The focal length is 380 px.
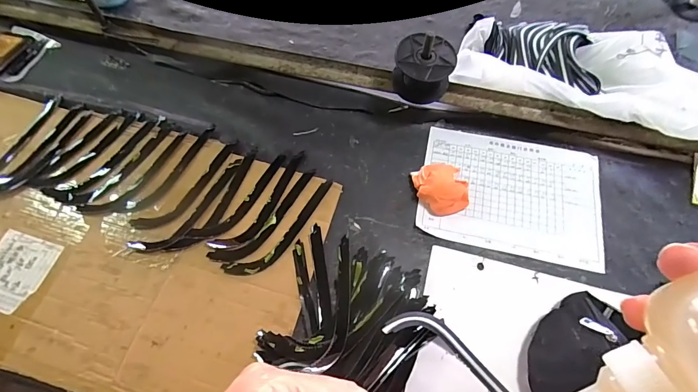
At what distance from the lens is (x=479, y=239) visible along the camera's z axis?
592 millimetres

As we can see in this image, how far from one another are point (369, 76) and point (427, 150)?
17.1cm

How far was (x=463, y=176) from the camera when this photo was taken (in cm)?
64.2

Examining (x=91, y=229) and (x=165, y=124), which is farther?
(x=165, y=124)

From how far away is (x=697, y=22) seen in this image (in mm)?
841

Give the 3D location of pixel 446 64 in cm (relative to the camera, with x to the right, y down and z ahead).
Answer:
(15.1, -20.4, 58.2)

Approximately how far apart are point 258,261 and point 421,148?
0.337 m

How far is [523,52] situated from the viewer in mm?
712

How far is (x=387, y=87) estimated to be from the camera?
26.68 inches

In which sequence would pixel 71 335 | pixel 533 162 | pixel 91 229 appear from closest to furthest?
pixel 71 335
pixel 91 229
pixel 533 162

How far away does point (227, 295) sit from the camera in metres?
0.550

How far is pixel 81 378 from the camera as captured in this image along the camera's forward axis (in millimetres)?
502

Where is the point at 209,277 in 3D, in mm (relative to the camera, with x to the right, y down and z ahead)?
(-209, 121, 561)

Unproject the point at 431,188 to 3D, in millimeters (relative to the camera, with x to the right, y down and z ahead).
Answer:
(129, -12, 585)

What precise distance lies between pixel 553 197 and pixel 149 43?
2.624 ft

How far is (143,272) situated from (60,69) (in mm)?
502

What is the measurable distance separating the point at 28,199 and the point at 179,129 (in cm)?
26.6

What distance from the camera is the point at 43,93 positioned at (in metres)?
0.713

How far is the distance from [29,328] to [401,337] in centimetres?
52.9

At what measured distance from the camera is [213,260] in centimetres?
57.1

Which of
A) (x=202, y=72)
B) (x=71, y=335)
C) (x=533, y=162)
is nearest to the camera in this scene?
(x=71, y=335)

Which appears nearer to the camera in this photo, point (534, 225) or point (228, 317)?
point (228, 317)

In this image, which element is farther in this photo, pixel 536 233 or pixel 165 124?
pixel 165 124
